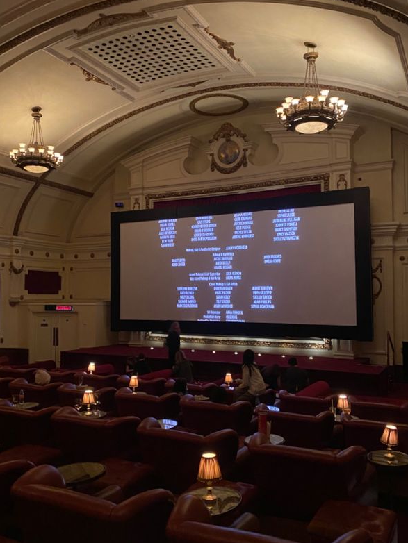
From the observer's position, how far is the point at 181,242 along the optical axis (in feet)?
36.1

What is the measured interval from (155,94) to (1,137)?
3084 millimetres

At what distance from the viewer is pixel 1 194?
10846mm

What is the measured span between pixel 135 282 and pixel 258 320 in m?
3.08

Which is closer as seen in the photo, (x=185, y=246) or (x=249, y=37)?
(x=249, y=37)

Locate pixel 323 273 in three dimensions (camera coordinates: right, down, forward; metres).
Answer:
(2.21, 0.05, 9.41)

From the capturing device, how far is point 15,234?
1156cm

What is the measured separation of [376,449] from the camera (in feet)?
12.4

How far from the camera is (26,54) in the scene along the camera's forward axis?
24.3ft

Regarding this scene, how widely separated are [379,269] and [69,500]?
8.43m

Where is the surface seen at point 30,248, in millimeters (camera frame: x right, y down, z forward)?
(-4187, -546, 12053)

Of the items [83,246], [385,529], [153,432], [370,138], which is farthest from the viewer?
[83,246]

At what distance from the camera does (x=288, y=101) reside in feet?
24.3

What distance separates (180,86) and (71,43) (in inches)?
95.0

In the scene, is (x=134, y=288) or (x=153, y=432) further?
(x=134, y=288)

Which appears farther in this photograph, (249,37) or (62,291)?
(62,291)

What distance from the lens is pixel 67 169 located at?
452 inches

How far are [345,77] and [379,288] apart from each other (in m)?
3.79

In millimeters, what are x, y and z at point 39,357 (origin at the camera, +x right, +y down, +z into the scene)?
(-3782, 1995, 11451)

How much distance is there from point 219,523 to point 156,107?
8.90m

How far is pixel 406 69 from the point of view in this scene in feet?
21.7

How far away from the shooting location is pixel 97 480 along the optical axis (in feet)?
10.5

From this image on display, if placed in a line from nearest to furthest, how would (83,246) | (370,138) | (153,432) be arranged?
(153,432)
(370,138)
(83,246)
